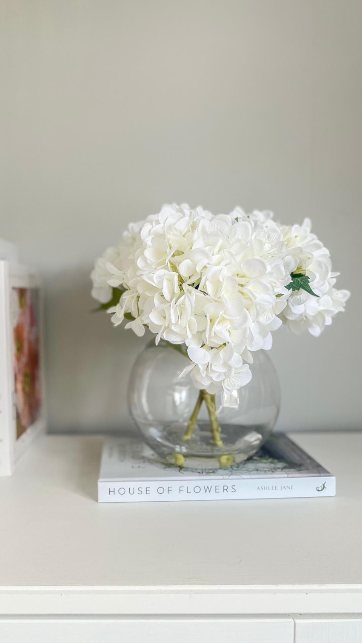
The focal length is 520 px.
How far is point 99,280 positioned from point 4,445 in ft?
0.98

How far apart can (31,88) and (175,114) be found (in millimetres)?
286

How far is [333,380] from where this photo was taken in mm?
1090

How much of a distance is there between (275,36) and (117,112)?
1.13 feet

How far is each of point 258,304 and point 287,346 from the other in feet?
1.59

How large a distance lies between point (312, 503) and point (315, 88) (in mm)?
793

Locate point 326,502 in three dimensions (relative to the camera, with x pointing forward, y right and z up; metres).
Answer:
(0.72, 0.20, -0.25)

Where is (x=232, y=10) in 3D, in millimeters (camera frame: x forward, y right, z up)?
(1009, 100, 609)

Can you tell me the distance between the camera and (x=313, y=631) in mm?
534

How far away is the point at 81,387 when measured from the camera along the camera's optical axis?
107 centimetres

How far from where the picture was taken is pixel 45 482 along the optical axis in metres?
0.79

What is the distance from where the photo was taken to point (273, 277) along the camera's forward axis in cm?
63

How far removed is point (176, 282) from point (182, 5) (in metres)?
0.69

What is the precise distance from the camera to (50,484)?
0.79 m

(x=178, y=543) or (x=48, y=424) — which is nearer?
(x=178, y=543)

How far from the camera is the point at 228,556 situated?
576mm

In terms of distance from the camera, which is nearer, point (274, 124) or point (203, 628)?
point (203, 628)

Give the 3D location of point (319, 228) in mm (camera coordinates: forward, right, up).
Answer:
(1062, 285, 191)

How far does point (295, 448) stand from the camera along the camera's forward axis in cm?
87

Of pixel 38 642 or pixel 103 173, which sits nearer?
pixel 38 642

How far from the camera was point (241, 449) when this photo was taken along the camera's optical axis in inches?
31.7
